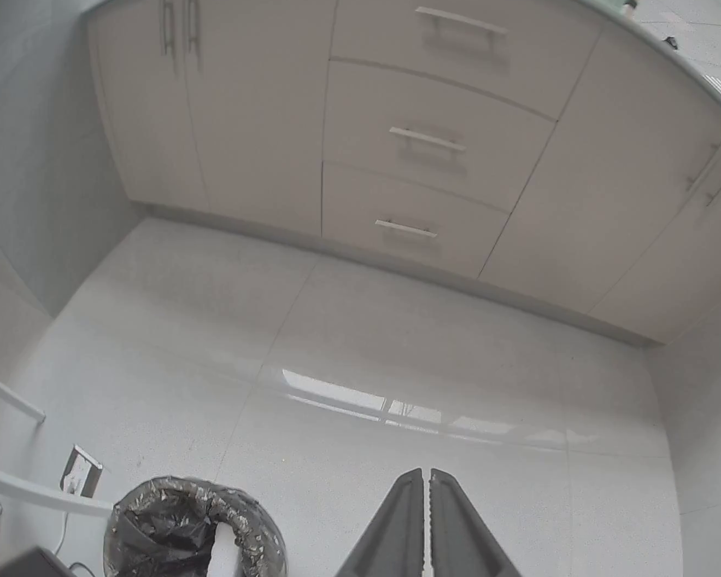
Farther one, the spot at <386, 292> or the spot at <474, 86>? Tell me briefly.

The spot at <386, 292>, it's more distant.

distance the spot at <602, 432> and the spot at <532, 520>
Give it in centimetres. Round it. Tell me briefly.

Close to 36 cm.

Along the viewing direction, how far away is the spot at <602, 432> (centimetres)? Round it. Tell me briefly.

54 cm, roughly.

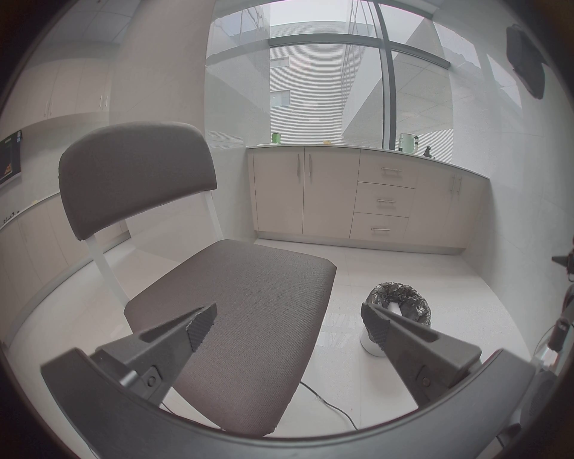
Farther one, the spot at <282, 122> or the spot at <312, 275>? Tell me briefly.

The spot at <282, 122>, it's more distant.

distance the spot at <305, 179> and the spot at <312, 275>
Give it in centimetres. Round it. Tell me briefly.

Close to 87 cm.

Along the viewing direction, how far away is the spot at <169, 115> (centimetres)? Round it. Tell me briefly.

57 cm, roughly.

